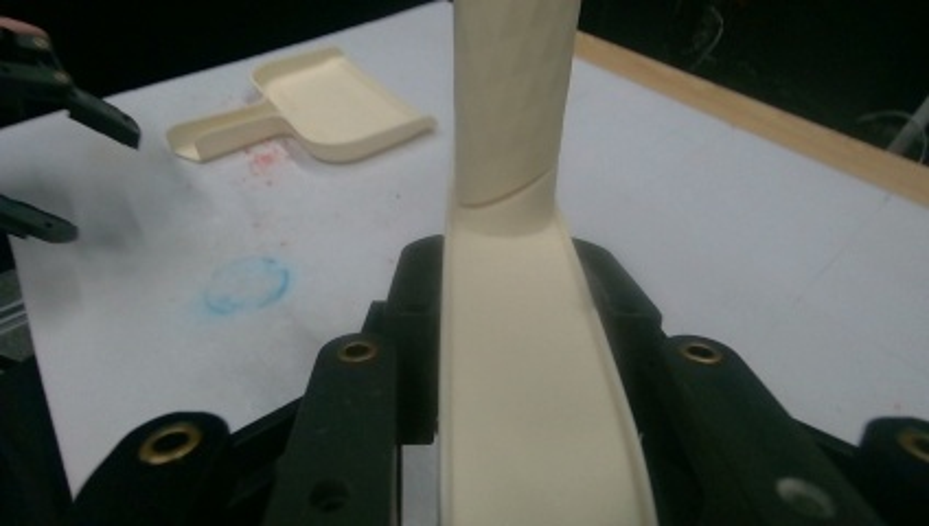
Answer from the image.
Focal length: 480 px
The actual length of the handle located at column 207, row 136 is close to 8.5 centimetres.
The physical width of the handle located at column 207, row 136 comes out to 3.0 centimetres.
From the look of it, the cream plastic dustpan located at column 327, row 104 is 42.7 centimetres from the camera.
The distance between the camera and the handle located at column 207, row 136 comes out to 35.7 centimetres.
